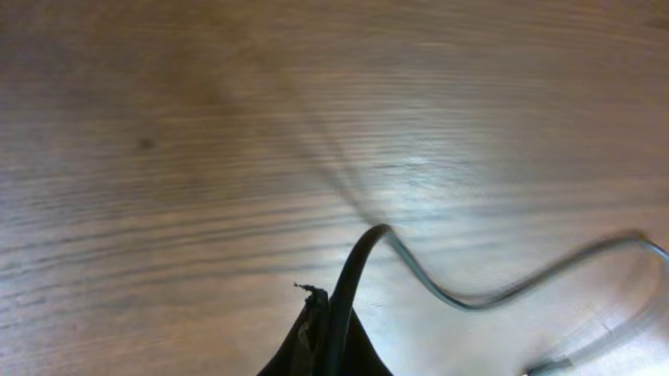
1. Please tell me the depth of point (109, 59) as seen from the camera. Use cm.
Its depth is about 8.9 cm.
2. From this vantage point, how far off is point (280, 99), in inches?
It's roughly 4.3 in from the lens.
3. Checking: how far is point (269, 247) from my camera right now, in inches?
Approximately 5.2 in.
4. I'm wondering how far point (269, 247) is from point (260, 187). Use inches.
That's roughly 1.0 in.
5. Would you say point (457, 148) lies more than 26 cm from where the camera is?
no
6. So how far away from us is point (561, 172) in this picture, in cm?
Its depth is about 16.9 cm.
